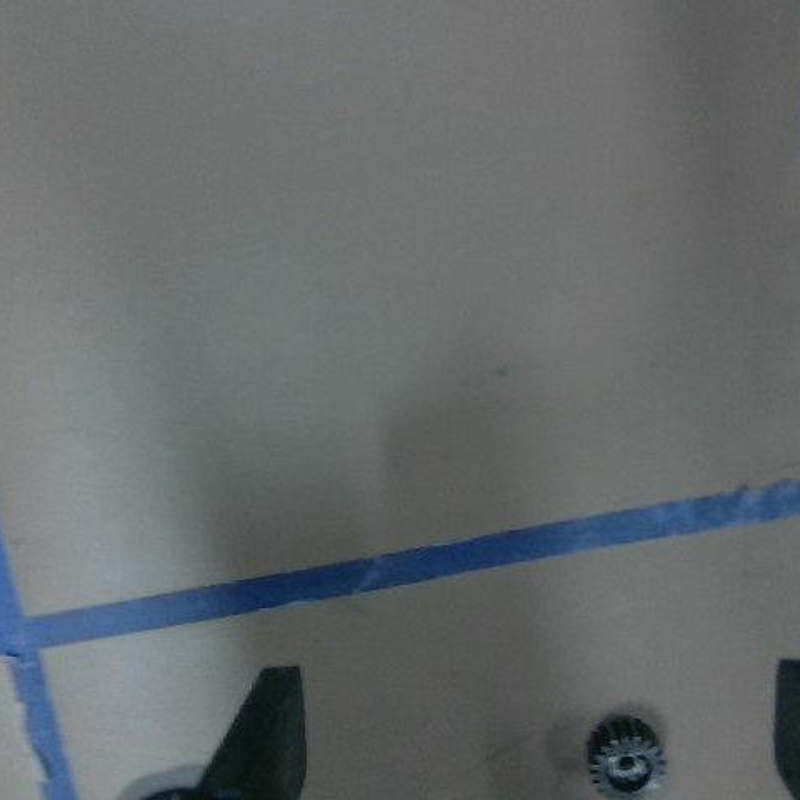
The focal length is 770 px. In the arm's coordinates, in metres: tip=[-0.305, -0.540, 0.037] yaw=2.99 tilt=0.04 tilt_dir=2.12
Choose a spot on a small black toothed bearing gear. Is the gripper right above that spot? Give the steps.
Small black toothed bearing gear: at (627, 762)
Spot straight below the gripper: (514, 578)
Gap right in the image ≈ 0.032 m
Gap up in the image ≈ -0.056 m
Image right, in the arm's axes = (cos(yaw), sin(yaw)) = (cos(2.99), sin(2.99)) = (-0.989, 0.151)
Image up, in the arm's axes = (-sin(yaw), cos(yaw)) = (-0.151, -0.989)
Move = gap right × image right + gap up × image up = 0.032 × (-0.989, 0.151) + (-0.056) × (-0.151, -0.989) = (-0.023, 0.060) m
New position = tip + move = (-0.305, -0.540) + (-0.023, 0.060) = (-0.328, -0.480) m
Distance to move = √((-0.023)² + 0.060²) = 0.064 m
Lined up (within 0.02 m)? 0.064 ≥ 0.02, so no
